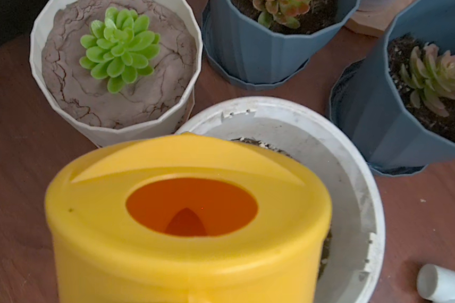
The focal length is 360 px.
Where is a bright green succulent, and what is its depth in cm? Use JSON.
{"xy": [120, 43], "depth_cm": 28.9}
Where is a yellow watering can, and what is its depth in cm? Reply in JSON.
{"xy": [223, 254], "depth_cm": 7.6}
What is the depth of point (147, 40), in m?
0.296
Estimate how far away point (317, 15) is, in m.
0.349
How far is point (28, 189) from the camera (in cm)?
38.2
